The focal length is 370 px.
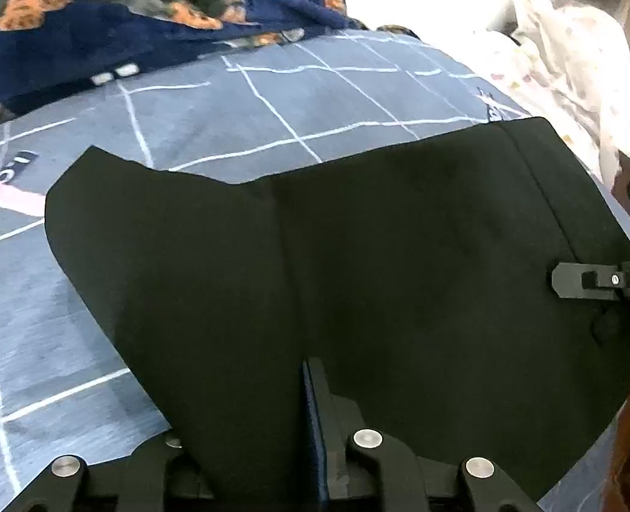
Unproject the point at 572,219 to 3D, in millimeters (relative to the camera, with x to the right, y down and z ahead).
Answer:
(153, -23, 180)

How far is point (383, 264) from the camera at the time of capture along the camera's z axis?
171 millimetres

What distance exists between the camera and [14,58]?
0.219m

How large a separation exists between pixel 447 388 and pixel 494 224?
0.302 feet

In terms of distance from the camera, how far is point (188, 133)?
0.270m

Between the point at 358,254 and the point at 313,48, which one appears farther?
the point at 313,48

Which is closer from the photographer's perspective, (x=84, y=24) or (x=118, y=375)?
(x=118, y=375)

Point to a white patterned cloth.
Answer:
[584,67]

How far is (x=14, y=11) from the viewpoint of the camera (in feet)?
0.669

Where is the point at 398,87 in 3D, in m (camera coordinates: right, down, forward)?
(0.108, -0.208, 0.422)

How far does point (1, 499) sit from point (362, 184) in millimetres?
236

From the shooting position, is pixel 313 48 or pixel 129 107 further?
pixel 313 48

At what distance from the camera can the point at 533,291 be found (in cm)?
17.1

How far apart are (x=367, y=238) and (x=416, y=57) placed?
0.501 metres

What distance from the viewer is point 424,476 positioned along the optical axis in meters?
0.070

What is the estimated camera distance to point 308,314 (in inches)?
5.74

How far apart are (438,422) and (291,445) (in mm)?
76

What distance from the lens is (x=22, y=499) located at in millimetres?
45
